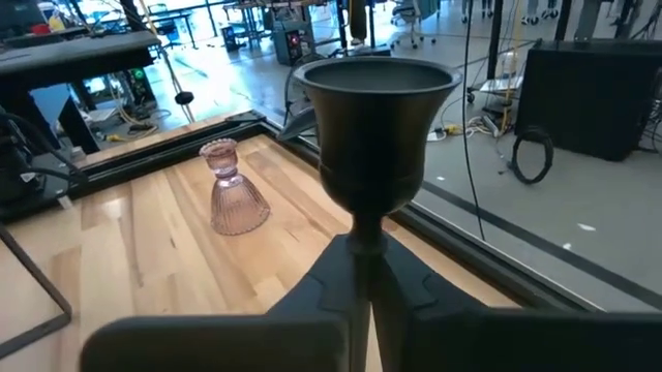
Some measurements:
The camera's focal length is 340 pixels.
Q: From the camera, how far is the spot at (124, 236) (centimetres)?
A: 39.3 centimetres
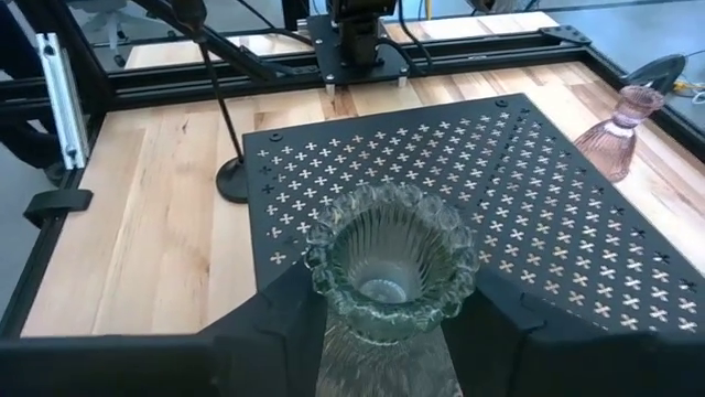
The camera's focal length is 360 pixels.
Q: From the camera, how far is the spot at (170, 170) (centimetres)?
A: 41.3 centimetres
